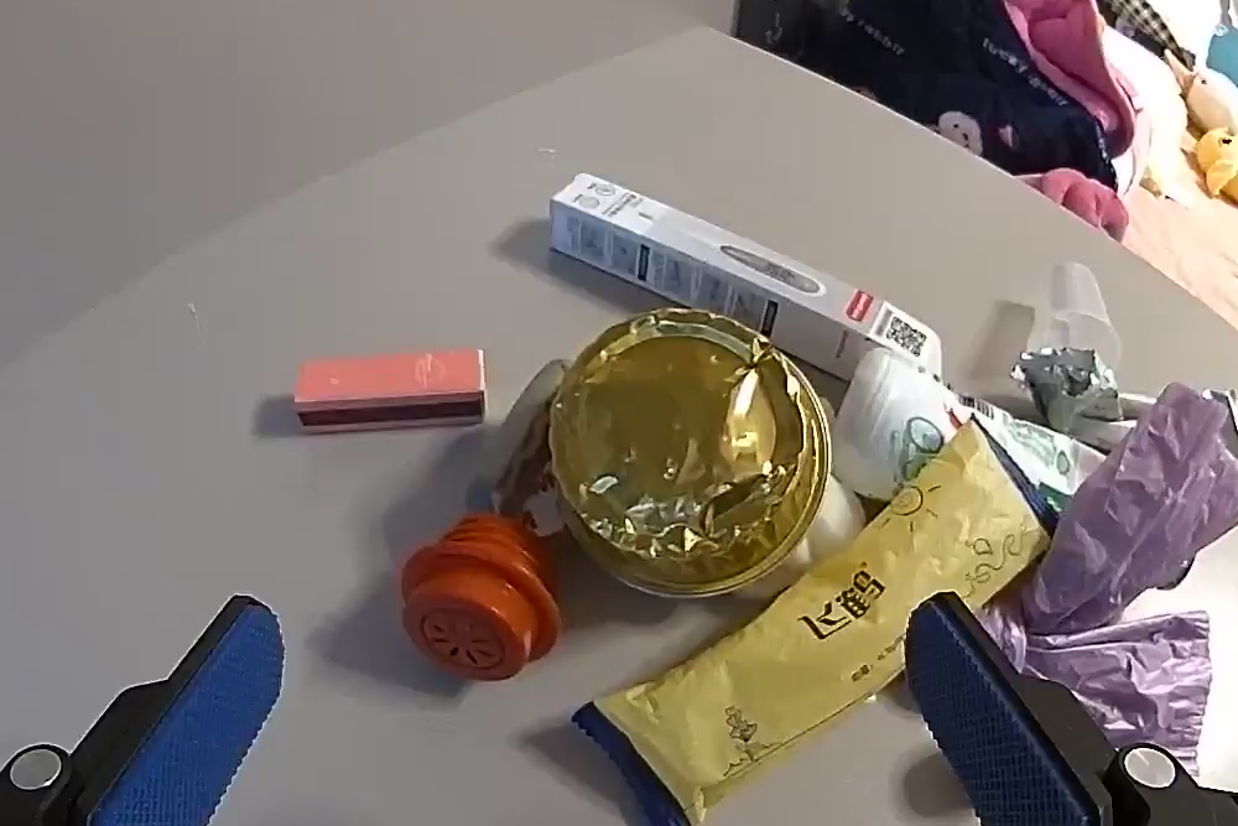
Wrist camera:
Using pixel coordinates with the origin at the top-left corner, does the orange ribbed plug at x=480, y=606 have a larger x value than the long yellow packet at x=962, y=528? no
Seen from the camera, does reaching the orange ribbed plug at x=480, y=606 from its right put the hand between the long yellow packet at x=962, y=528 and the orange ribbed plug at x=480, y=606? yes
